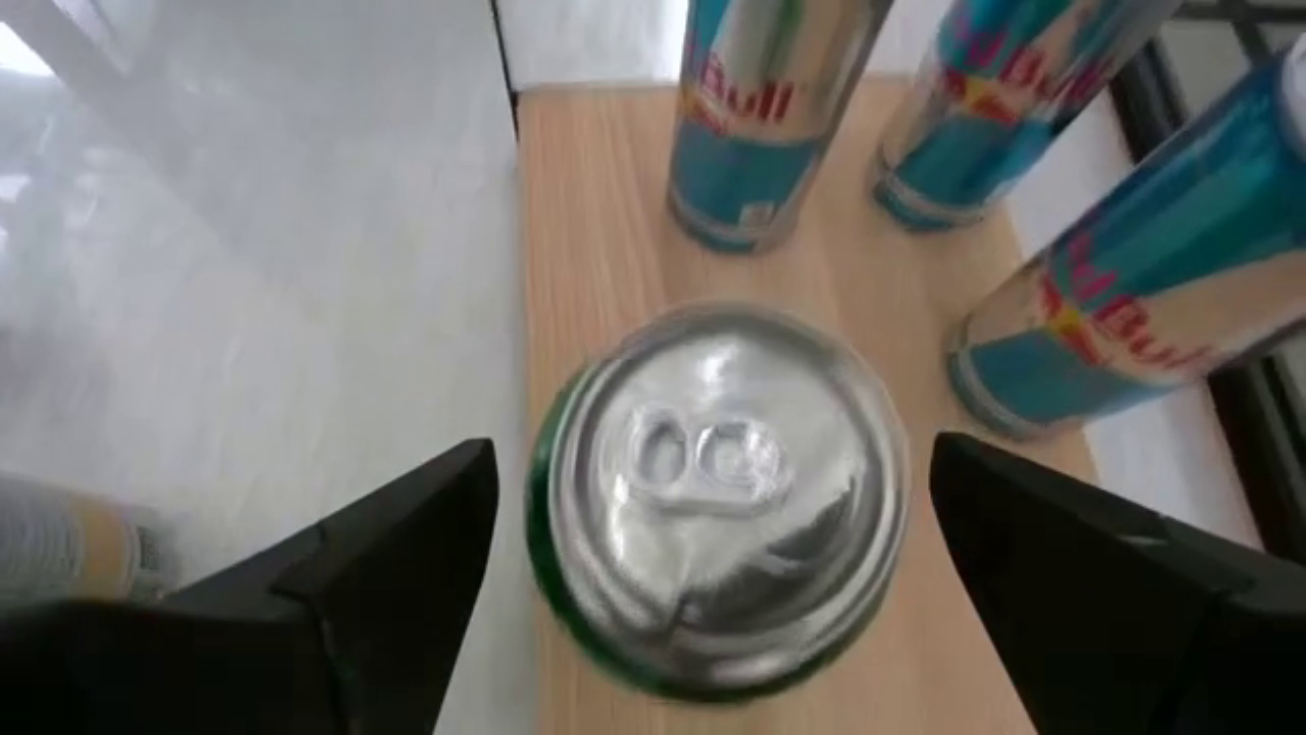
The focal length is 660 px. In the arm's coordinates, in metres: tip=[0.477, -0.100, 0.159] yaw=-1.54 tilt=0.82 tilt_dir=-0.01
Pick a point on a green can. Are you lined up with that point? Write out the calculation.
Green can: pixel (715, 491)
Spot straight below the gripper: (715, 481)
Gap right in the image: about -0.001 m
Gap up in the image: about -0.006 m
Image right, in the arm's axes = (cos(yaw), sin(yaw)) = (cos(-1.54), sin(-1.54)) = (0.031, -1.000)
Image up, in the arm's axes = (-sin(yaw), cos(yaw)) = (1.000, 0.031)
Move = gap right * image right + gap up * image up = -0.001 * (0.031, -1.000) + (-0.006) * (1.000, 0.031) = (-0.006, 0.001) m
Target = tip + move = (0.477, -0.100) + (-0.006, 0.001) = (0.471, -0.099) m
Length of the move = sqrt((-0.006)^2 + 0.001^2) = 0.006 m
Lined up (within 0.02 m)? 0.006 < 0.02, so yes
